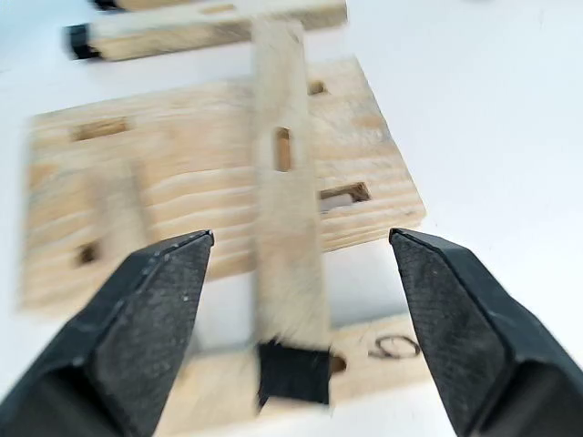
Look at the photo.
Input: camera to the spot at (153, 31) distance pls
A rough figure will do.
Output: roughly 24 centimeters
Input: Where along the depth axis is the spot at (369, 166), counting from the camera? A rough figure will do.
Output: roughly 18 centimeters
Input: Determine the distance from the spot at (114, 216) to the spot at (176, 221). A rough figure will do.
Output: roughly 4 centimeters
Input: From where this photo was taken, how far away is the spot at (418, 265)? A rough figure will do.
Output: roughly 8 centimeters
